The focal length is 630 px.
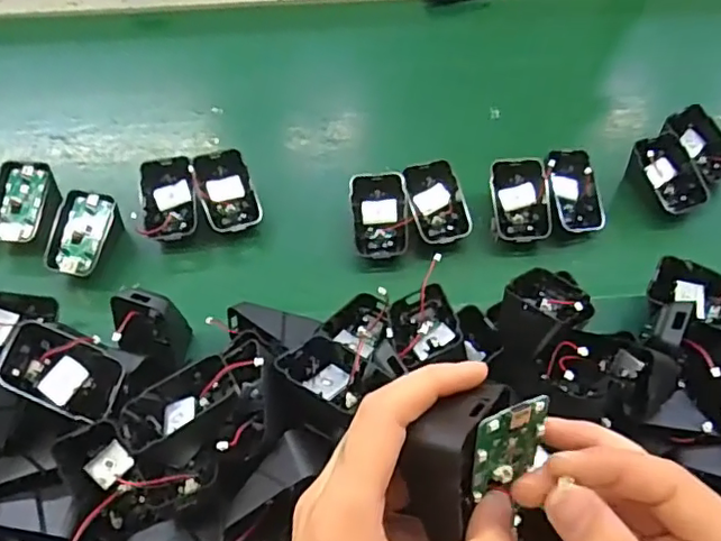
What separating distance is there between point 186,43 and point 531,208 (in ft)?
1.45

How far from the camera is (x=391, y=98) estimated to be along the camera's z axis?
29.87 inches

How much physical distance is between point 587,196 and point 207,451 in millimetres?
360

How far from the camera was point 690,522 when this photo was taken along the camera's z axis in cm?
21.5

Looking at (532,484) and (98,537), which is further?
(98,537)

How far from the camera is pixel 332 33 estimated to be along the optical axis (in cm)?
72.2

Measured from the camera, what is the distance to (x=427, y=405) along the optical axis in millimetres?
230

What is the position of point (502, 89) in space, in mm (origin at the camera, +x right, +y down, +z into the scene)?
(166, -212, 732)

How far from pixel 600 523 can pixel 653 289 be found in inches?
10.96

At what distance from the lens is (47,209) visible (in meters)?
0.51

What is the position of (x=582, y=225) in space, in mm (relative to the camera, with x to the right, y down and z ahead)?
(185, -38, 523)

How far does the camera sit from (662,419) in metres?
0.38

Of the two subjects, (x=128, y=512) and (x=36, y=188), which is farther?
(x=36, y=188)

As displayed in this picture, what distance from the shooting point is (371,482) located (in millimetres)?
217

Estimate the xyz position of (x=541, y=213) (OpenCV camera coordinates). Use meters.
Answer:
(0.147, -0.046, 0.510)

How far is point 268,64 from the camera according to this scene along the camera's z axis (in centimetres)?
72.6

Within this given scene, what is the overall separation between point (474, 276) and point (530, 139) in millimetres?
298

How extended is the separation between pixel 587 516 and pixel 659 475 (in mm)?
30

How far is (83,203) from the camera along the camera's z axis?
1.669ft

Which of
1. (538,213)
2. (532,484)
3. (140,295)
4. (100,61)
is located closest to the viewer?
(532,484)

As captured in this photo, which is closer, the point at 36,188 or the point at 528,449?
the point at 528,449

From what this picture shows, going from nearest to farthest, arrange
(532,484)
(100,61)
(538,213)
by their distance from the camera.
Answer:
(532,484) < (538,213) < (100,61)

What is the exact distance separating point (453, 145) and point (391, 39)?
0.14 m
